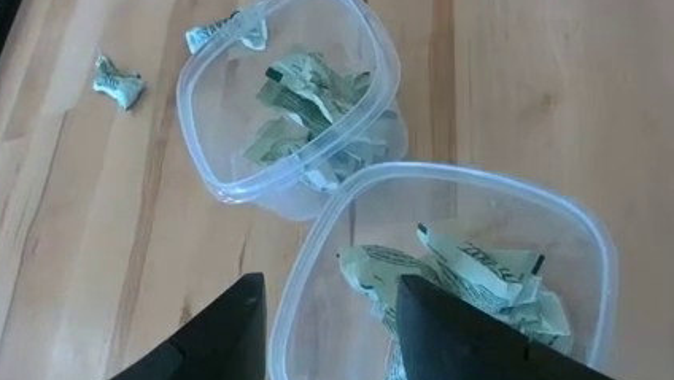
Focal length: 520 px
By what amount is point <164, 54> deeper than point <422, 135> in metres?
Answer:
Just about 0.104 meters.
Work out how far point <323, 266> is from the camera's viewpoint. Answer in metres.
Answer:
I'd say 0.219 meters.
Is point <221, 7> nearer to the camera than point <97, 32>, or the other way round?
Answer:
The nearer one is point <221, 7>.
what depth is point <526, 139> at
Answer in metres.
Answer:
The camera is 0.207 meters from point <526, 139>.
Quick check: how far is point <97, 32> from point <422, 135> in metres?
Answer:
The distance is about 0.284 meters.
